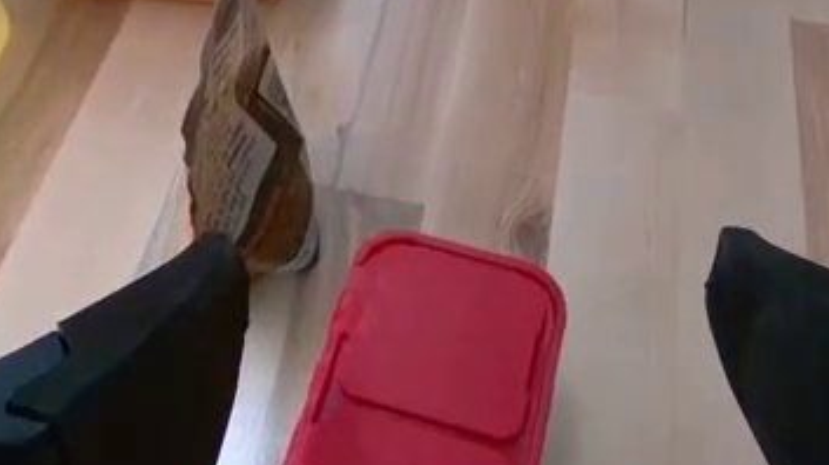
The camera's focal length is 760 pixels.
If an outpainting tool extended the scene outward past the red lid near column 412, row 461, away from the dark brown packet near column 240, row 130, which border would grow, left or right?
right
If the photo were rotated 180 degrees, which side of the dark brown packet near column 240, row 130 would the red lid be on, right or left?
left
